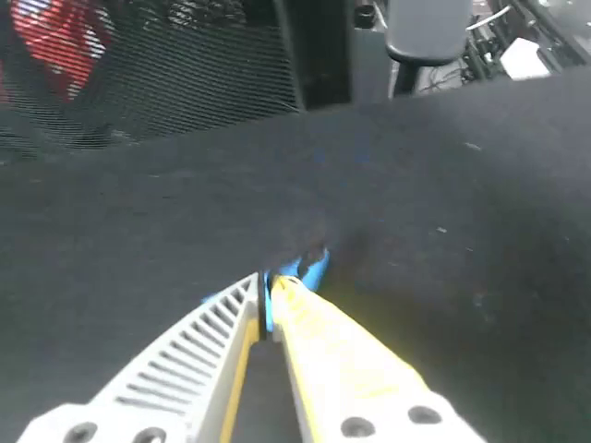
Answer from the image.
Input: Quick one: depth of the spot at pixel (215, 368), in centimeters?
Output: 8.9
